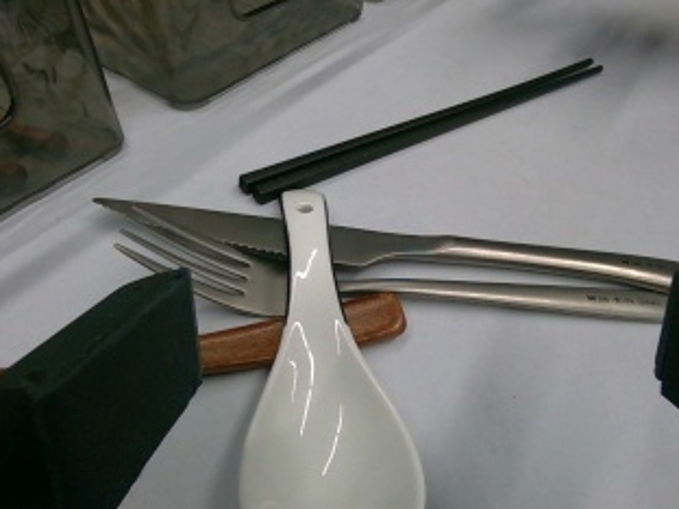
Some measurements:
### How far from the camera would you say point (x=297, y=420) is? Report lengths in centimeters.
It's 12.2 cm away.

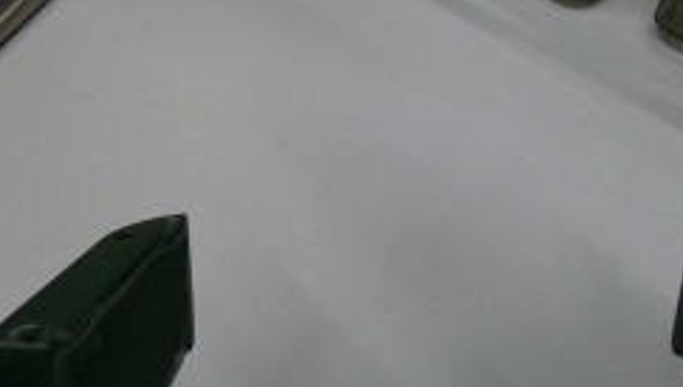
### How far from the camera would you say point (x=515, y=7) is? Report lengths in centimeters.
It's 21.2 cm away.

